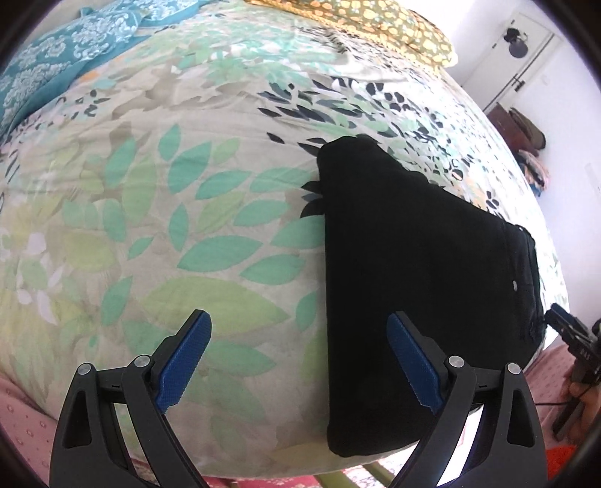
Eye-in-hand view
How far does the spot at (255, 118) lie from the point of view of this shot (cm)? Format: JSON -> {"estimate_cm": 23.9}
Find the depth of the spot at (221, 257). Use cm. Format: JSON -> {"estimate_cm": 15.8}
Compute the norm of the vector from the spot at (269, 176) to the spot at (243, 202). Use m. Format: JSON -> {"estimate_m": 0.038}
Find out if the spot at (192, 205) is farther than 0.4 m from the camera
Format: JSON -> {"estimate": false}
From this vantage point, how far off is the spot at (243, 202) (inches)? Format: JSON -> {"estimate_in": 7.1}
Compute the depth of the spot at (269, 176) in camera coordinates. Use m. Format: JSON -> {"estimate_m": 0.200}
